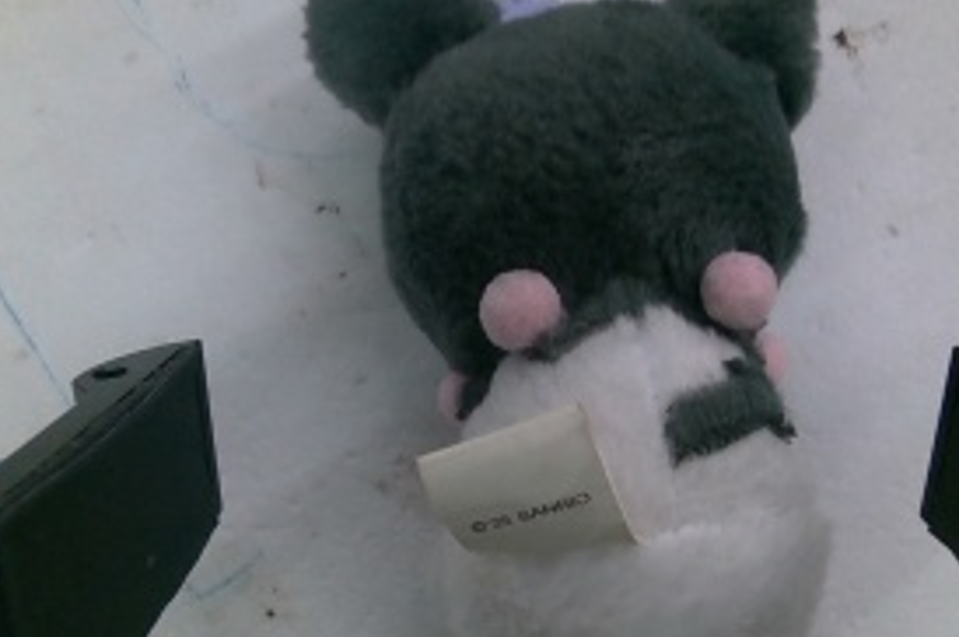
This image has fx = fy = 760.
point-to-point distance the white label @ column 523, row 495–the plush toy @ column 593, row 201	0.040 m
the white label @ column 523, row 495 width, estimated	0.017 m
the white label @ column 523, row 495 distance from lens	0.077 m
